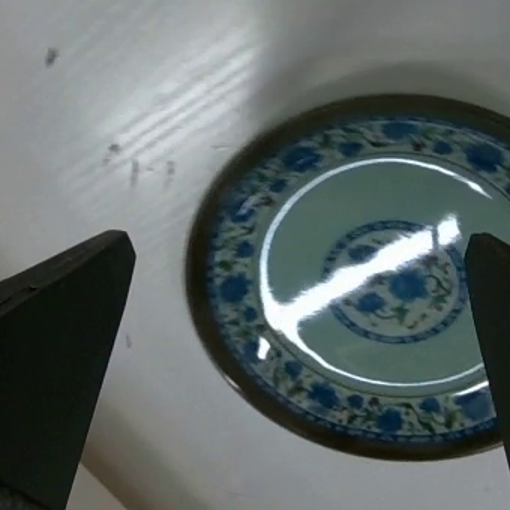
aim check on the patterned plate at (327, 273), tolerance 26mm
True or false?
False
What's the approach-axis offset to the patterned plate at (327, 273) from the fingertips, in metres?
0.031
